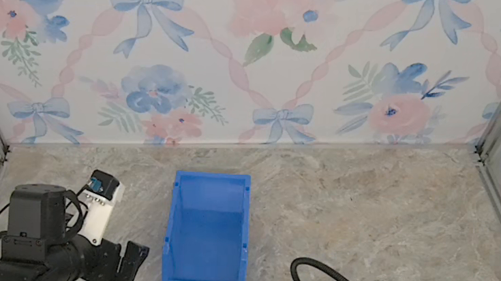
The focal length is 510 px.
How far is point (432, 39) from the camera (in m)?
1.037
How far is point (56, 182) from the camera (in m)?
1.162
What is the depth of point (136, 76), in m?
1.109
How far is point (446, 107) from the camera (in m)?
1.168
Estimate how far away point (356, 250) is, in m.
1.048
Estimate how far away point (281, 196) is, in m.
1.135
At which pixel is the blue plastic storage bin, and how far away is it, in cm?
(215, 208), 110.8 cm
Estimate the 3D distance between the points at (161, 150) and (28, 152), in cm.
31.9
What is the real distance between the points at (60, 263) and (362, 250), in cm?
65.8
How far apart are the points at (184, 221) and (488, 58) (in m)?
0.725
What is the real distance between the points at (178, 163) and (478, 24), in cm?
69.0
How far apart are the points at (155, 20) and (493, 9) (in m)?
0.659
